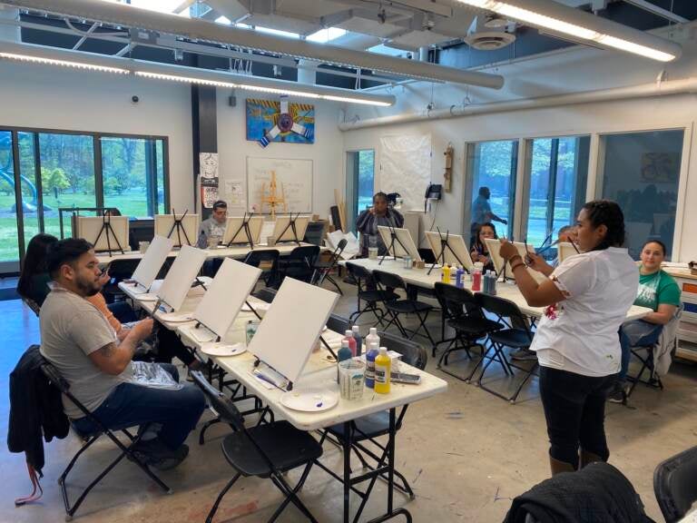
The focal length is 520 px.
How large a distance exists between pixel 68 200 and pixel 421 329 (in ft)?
20.1

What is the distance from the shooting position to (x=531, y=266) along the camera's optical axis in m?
2.75

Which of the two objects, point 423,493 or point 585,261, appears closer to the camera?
point 585,261

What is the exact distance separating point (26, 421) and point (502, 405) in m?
3.09

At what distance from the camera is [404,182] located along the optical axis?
905 cm

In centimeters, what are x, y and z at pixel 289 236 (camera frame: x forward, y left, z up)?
(713, 80, 34)

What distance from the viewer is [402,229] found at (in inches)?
228

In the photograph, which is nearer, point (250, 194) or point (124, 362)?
point (124, 362)

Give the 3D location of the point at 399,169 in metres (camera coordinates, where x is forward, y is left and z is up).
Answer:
(9.10, -0.89, 1.61)

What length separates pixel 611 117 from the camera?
6055mm

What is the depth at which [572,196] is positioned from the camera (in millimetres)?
6738

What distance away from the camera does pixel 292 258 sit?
684cm

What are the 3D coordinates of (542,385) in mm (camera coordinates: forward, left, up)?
(2371, -880, -562)

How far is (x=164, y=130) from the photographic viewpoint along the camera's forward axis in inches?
349

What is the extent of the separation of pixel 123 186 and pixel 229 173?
177 centimetres

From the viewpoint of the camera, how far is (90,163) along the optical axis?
8.47 metres

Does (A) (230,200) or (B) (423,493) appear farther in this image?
(A) (230,200)

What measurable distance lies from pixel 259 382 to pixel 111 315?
1.58 m

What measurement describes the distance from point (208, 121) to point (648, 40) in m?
6.66

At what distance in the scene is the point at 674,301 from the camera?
409cm

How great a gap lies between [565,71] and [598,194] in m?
1.58

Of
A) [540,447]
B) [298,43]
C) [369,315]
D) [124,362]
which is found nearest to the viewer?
[124,362]

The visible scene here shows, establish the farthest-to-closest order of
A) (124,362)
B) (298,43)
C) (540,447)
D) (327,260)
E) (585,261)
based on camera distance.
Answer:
(327,260), (298,43), (540,447), (124,362), (585,261)
